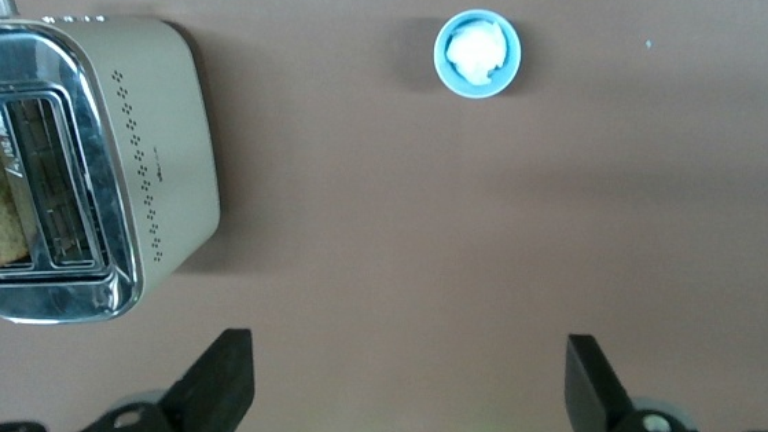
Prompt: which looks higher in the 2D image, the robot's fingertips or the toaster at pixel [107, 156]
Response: the toaster at pixel [107, 156]

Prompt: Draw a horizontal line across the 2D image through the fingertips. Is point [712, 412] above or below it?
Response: below

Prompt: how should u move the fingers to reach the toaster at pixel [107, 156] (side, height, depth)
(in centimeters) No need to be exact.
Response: 25 cm left, then 4 cm up, then 25 cm forward

